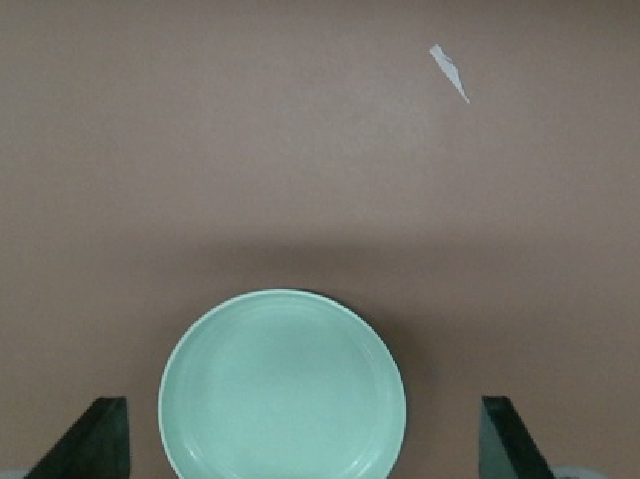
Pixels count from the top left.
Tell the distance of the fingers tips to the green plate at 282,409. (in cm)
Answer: About 35.4 cm.
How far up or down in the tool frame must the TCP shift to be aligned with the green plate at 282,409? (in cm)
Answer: Down: 15.3 cm.
